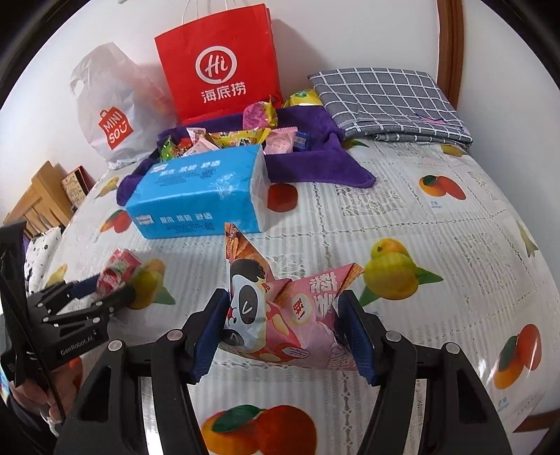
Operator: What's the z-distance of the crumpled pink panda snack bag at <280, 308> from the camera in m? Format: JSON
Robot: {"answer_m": 0.094}
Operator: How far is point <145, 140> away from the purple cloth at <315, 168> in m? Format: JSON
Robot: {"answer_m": 0.407}
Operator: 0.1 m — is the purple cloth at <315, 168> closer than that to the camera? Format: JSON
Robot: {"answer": false}
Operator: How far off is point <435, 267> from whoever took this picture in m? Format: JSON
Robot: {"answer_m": 0.167}
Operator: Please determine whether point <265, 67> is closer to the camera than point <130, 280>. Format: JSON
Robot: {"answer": false}
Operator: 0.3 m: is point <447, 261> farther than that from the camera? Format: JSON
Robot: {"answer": false}
